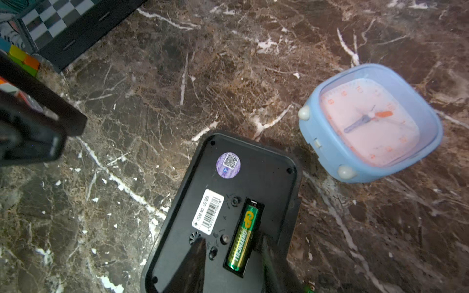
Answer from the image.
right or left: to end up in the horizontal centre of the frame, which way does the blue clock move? left
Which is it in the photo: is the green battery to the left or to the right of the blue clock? left
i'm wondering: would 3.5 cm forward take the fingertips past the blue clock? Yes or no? no
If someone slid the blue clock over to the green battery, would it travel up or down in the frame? down
